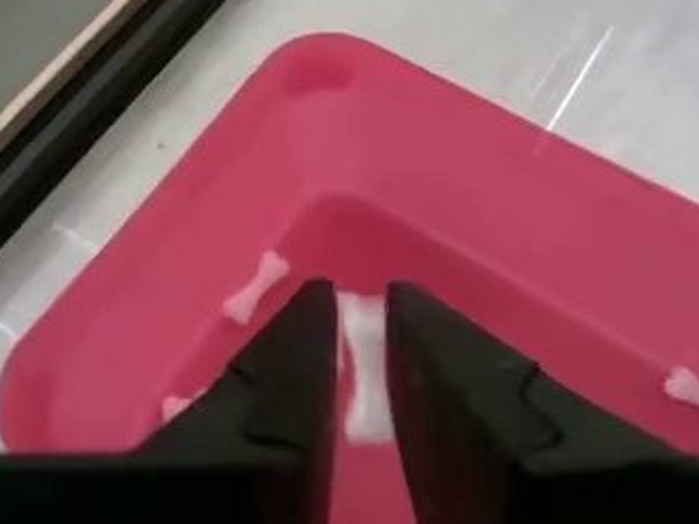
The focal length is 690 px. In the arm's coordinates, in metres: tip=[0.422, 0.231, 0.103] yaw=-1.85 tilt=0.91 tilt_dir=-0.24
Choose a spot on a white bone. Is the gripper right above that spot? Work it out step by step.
White bone: at (368, 370)
Spot straight below the gripper: (359, 444)
Gap right in the picture ≈ 0.003 m
Gap up in the picture ≈ 0.021 m
Picture right, in the arm's axes = (cos(yaw), sin(yaw)) = (cos(-1.85), sin(-1.85)) = (-0.276, -0.961)
Picture up, in the arm's axes = (-sin(yaw), cos(yaw)) = (0.961, -0.276)
Move = gap right · picture right + gap up · picture up = 0.003 · (-0.276, -0.961) + 0.021 · (0.961, -0.276) = (0.019, -0.009) m
New position = tip + move = (0.422, 0.231) + (0.019, -0.009) = (0.441, 0.222) m
Length of the move = √(0.019² + (-0.009)²) = 0.021 m
Lined up (within 0.02 m)? 0.021 ≥ 0.02, so no
